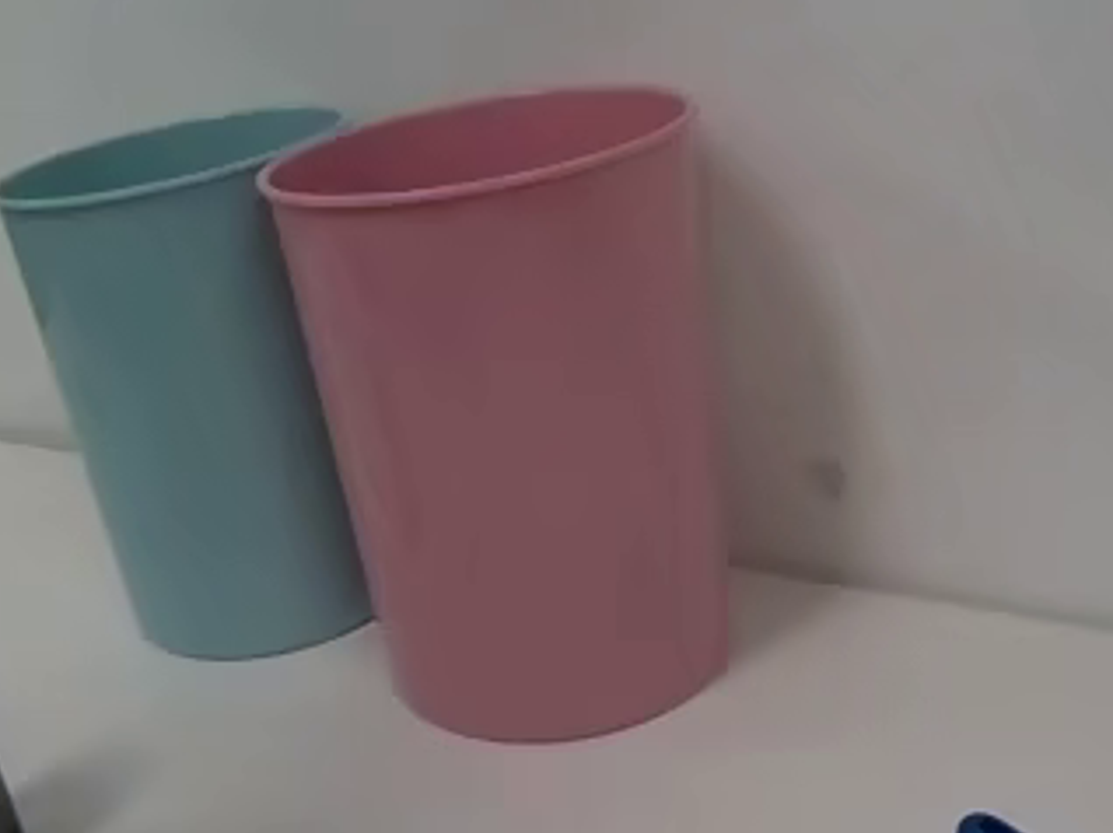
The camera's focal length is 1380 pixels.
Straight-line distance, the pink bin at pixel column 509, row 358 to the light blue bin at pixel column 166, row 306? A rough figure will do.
17 centimeters
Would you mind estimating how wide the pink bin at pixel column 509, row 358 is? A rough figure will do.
14 centimeters
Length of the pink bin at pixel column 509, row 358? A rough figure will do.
26 centimeters
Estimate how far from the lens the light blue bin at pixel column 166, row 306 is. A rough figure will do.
56 centimeters
